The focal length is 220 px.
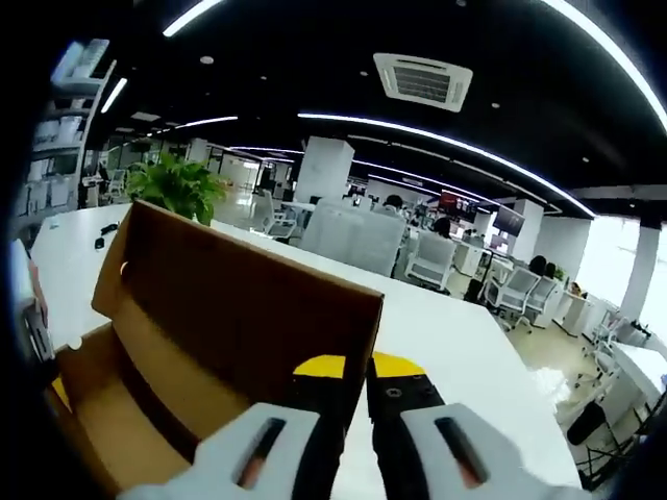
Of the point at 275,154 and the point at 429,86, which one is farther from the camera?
the point at 275,154

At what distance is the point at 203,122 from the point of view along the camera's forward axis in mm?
3669

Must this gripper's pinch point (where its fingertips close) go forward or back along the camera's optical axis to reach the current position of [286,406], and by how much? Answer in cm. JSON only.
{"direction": "back", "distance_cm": 6.9}

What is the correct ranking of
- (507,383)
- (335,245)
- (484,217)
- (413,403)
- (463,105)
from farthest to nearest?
(484,217)
(463,105)
(335,245)
(507,383)
(413,403)

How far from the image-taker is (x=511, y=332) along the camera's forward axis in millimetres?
2361

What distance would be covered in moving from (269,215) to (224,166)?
3547mm

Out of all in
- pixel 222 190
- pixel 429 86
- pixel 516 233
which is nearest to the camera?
pixel 222 190

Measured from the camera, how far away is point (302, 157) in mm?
5027

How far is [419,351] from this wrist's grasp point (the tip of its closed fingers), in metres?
0.39

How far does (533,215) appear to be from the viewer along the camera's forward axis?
427.1cm

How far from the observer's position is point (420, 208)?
473.3 cm

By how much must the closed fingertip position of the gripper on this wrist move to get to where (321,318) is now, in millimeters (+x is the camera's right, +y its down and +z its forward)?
(-28, -20, -10)

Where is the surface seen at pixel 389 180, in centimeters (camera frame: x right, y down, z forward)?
(92.0, -177.4, 504.3)

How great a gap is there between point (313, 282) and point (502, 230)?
3.55m

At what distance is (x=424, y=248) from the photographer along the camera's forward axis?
2.50 metres

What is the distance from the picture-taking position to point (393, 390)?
0.07m

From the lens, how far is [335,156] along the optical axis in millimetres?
5066

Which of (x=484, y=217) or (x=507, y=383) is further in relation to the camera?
(x=484, y=217)

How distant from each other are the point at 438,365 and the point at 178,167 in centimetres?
86.9

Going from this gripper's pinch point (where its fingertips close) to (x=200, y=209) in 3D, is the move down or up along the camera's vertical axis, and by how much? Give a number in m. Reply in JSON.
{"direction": "up", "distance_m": 0.193}

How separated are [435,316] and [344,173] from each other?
527.4cm

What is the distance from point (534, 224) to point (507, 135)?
3395mm

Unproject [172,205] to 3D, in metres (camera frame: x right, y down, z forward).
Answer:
(-0.506, -0.137, 0.456)

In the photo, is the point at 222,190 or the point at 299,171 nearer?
the point at 222,190

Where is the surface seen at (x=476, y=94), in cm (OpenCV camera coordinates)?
(144.5, -184.3, 170.3)

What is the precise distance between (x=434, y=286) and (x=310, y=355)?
2565mm

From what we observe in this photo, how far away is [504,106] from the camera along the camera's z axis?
5.480 ft
